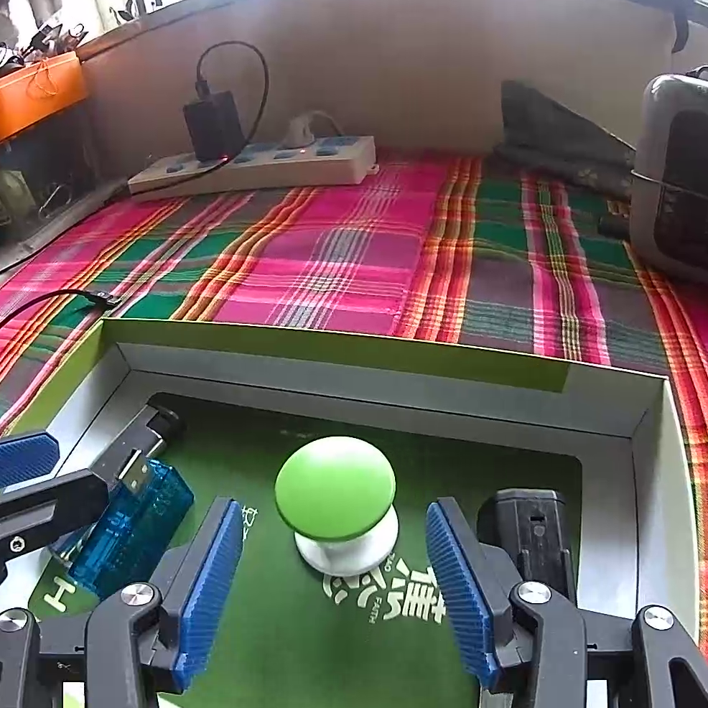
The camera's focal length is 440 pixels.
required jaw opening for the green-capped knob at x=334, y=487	1.3 in.
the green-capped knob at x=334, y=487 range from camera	4.7 in.
